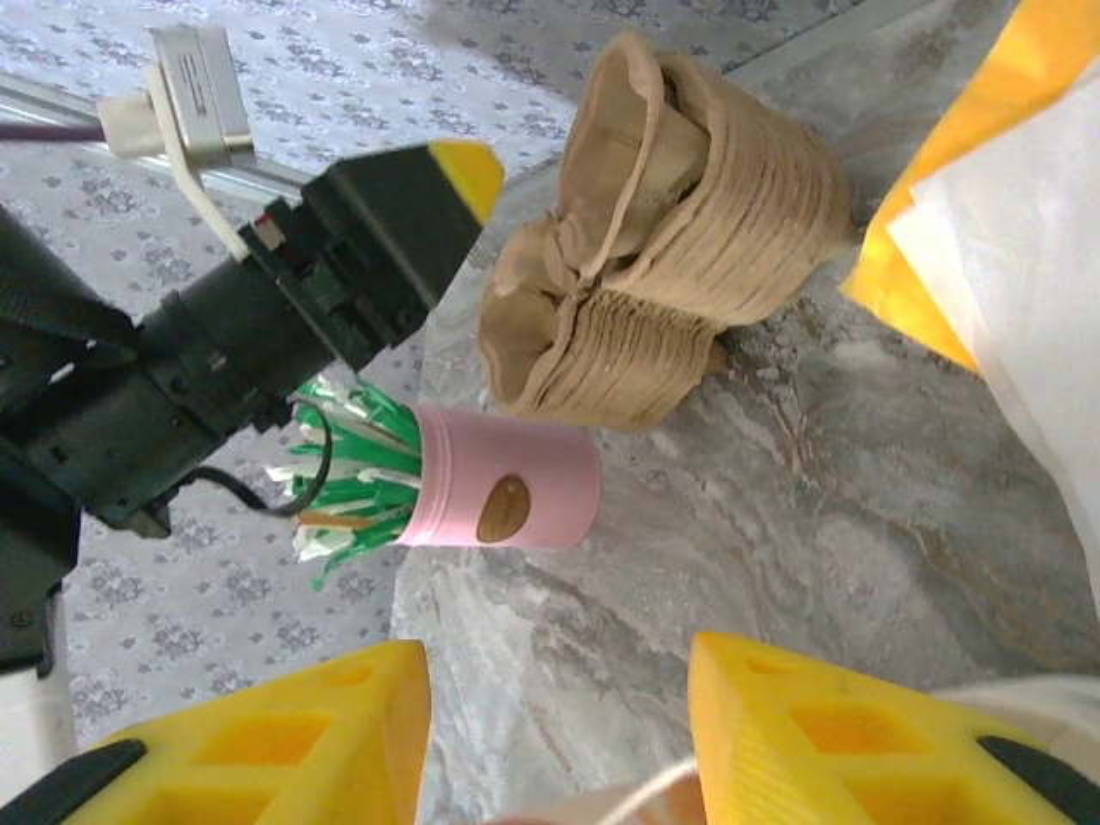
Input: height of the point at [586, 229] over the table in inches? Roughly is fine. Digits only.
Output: 6
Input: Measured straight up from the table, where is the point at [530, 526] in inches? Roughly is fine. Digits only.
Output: 2
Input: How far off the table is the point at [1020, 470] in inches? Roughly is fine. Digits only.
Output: 0
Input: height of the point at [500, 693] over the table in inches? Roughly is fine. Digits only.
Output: 0
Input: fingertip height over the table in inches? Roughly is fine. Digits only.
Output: 11
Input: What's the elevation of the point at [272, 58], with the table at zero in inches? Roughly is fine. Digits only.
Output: 10
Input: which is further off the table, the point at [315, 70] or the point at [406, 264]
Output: point at [406, 264]
